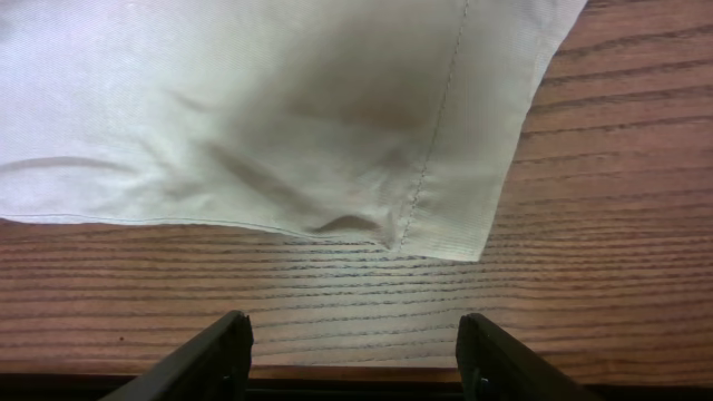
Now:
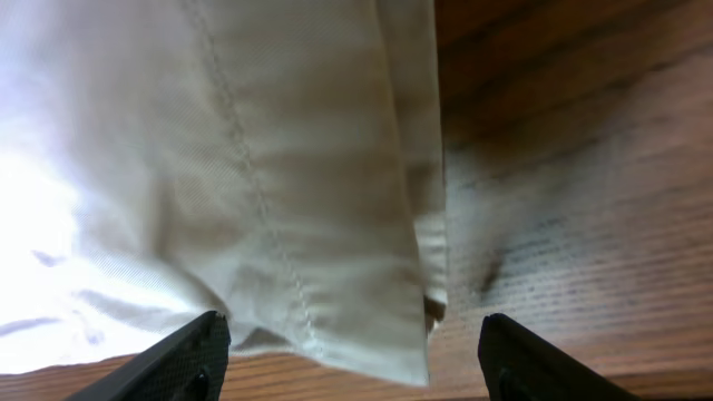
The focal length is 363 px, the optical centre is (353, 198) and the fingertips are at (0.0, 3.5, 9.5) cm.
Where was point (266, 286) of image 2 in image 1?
[401, 168]
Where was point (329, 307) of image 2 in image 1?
[435, 194]
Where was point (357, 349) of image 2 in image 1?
[442, 225]
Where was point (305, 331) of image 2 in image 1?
[410, 208]
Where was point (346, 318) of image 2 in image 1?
[444, 204]
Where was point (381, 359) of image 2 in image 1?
[458, 233]
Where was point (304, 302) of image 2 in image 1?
[420, 187]
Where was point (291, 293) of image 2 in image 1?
[414, 178]
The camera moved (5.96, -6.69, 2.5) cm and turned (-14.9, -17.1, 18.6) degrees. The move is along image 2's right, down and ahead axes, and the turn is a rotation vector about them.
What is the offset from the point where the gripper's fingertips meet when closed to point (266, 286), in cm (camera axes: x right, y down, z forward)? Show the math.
Same point in image 1: (401, 168)
Lens distortion: small
Without the rotation = (401, 168) rotated by (14.9, 17.1, -18.6) degrees = (494, 27)
Parallax in y = 27 - 286 = -259 px
Pixels from centre = 27 - 198 = -171 px
Depth = (focal length * move down - pixels from centre * move ahead) / parallax = (363 * (-6.69) - (-171) * 2.5) / (-259) = (-2428.47 - (-427.5)) / (-259) = -2000.97 / (-259) = 7.7 cm
Right of the camera = (x - centre x) * depth / focal length = (266 - 353) * 7.7 / 363 = -1.8 cm
Down from the camera = (y - centre y) * depth / focal length = (286 - 198) * 7.7 / 363 = 1.9 cm
Offset = (right, down, depth) - fingertips = (-1.8, 1.9, 7.7) - (0.0, 3.5, 9.5) = (-1.8, -1.6, -1.8) cm
Is that point where the fingertips would close? no
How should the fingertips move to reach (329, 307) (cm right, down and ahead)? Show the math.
Same point in image 1: (435, 194)
Lens distortion: small
Without the rotation = (435, 194) rotated by (14.9, 17.1, -18.6) degrees = (544, 40)
Parallax in y = 40 - 307 = -267 px
Pixels from centre = 40 - 198 = -158 px
Depth = (focal length * move down - pixels from centre * move ahead) / parallax = (363 * (-6.69) - (-158) * 2.5) / (-267) = (-2428.47 - (-395)) / (-267) = -2033.47 / (-267) = 7.6 cm
Right of the camera = (x - centre x) * depth / focal length = (329 - 353) * 7.6 / 363 = -0.5 cm
Down from the camera = (y - centre y) * depth / focal length = (307 - 198) * 7.6 / 363 = 2.3 cm
Offset = (right, down, depth) - fingertips = (-0.5, 2.3, 7.6) - (0.0, 3.5, 9.5) = (-0.5, -1.2, -1.9) cm
Is that point where the fingertips would close? no
